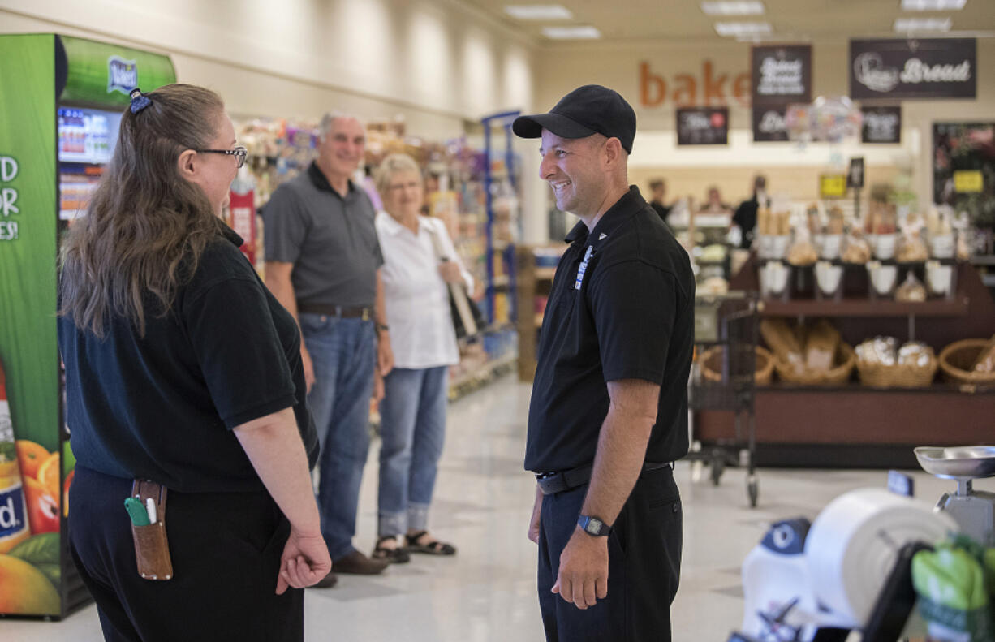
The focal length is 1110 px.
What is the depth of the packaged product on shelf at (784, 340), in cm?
707.0
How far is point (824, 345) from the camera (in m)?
7.020
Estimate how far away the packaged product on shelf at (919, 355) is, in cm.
679.3
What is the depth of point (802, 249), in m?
6.926
